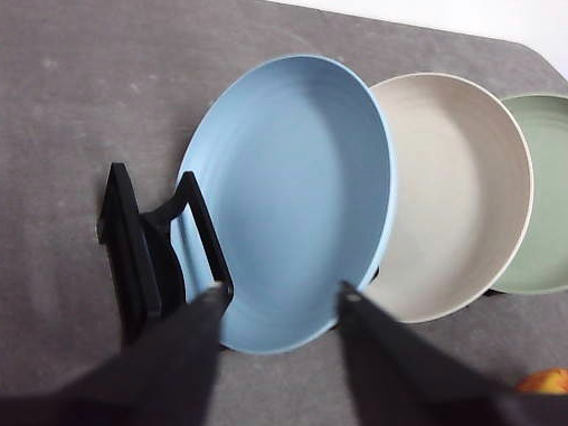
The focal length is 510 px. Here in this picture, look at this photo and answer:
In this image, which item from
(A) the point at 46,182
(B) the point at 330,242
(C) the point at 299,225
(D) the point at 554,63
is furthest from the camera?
(D) the point at 554,63

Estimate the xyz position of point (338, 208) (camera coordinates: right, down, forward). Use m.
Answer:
(0.036, -0.003, 0.333)

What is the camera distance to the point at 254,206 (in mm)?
385

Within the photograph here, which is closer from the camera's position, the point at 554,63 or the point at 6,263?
the point at 6,263

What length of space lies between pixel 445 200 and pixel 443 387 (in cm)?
33.8

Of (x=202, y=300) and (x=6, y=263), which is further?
(x=6, y=263)

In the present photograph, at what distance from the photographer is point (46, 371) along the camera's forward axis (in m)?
0.325

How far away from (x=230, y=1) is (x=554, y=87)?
661mm

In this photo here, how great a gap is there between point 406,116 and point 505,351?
0.247 metres

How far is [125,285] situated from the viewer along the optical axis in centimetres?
35.1

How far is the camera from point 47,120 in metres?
0.456

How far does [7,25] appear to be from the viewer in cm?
51.6

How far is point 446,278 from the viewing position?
0.378 metres

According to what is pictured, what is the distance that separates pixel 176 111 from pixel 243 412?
0.313m

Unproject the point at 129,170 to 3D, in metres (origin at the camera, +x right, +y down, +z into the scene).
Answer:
(-0.139, -0.038, 0.456)

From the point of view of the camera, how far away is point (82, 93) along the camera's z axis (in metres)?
0.495

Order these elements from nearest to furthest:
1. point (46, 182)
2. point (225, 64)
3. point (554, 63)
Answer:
1. point (46, 182)
2. point (225, 64)
3. point (554, 63)

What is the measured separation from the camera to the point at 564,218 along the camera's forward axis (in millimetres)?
487

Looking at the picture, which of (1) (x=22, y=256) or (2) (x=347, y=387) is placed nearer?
(1) (x=22, y=256)

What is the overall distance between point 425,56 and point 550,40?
16.27 inches

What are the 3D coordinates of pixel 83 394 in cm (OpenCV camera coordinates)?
(-3.1, 2.8, 7.8)

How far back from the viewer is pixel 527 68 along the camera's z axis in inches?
39.35
